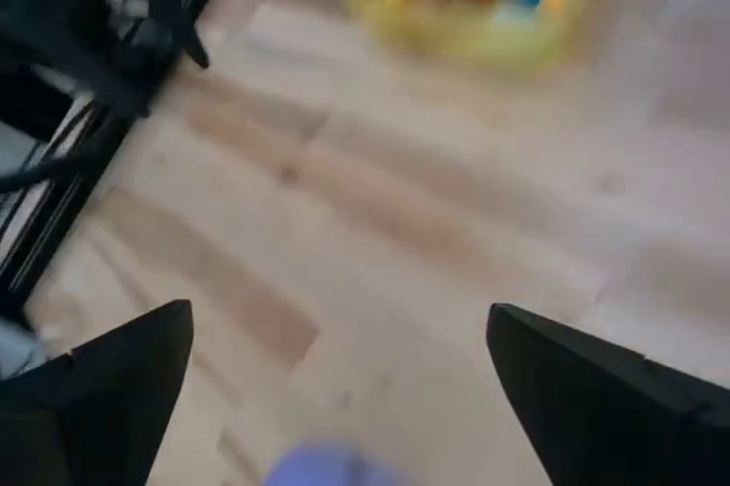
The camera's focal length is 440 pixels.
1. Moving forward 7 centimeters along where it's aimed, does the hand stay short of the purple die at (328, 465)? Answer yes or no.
Yes.
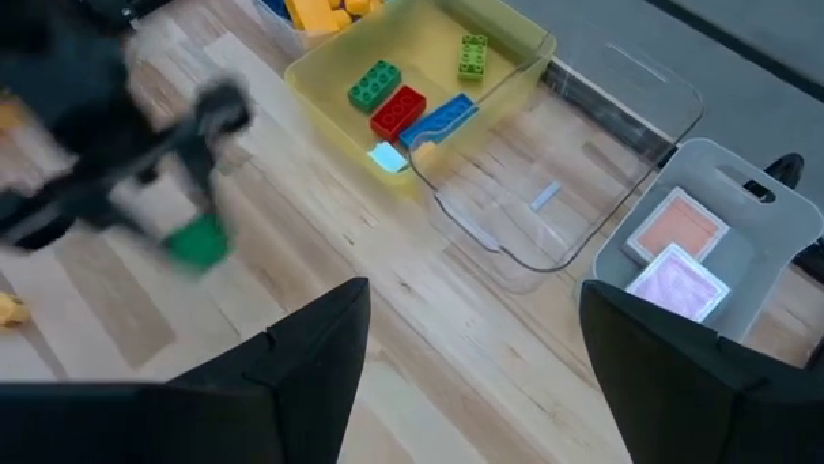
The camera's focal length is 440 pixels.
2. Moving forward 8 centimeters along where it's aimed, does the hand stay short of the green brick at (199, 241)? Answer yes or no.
Yes.
